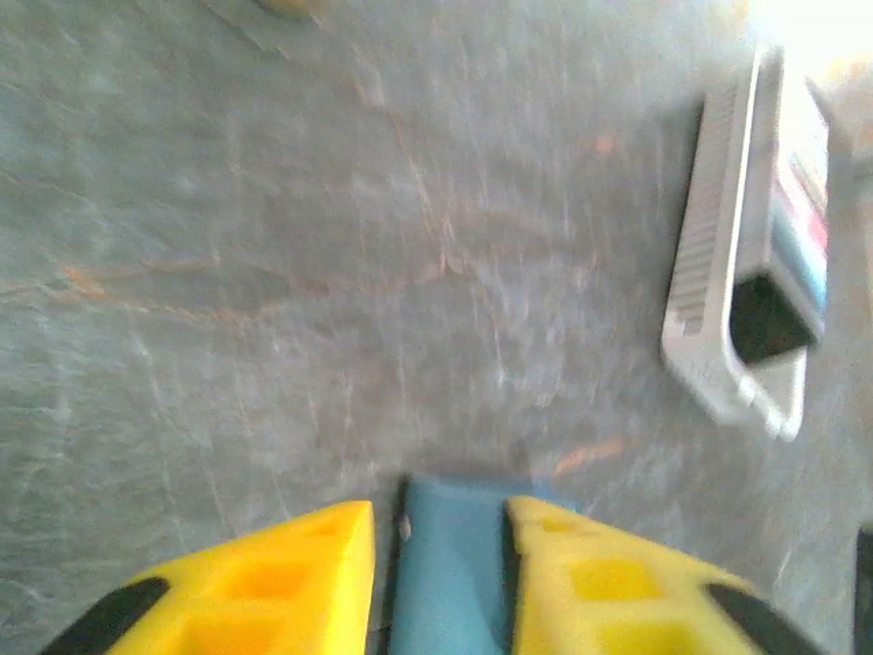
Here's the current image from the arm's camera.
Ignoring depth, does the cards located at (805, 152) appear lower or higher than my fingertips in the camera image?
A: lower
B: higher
B: higher
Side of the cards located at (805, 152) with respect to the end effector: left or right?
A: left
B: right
B: right
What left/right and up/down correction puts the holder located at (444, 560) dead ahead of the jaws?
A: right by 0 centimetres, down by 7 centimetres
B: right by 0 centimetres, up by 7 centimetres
A: right by 0 centimetres, down by 7 centimetres
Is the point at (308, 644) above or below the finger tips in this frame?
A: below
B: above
A: below
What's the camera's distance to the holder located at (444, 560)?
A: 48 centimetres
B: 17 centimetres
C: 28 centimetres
B: 17 centimetres
